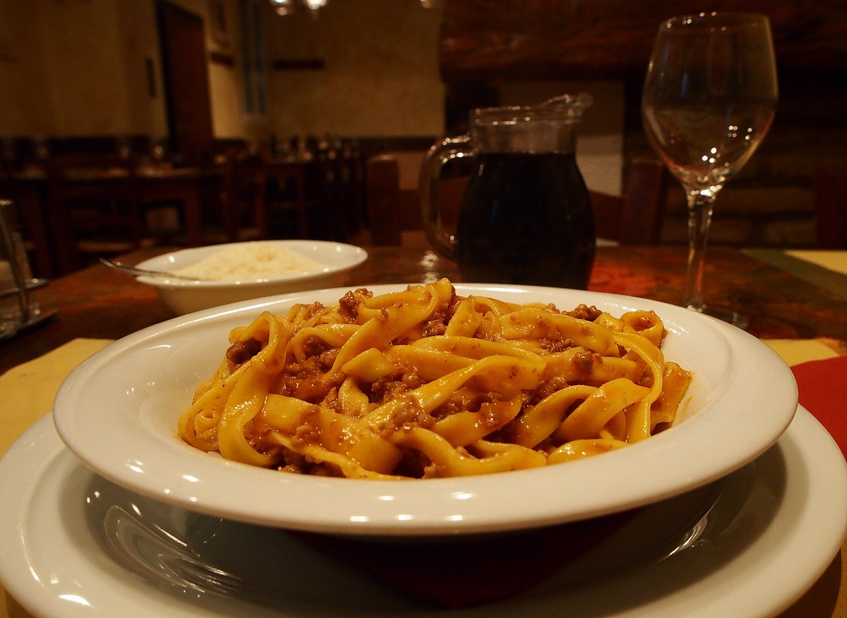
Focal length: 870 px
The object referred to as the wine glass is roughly 18.6 cm long.
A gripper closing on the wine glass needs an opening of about 8.1 cm.
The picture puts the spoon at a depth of 56.1 cm.
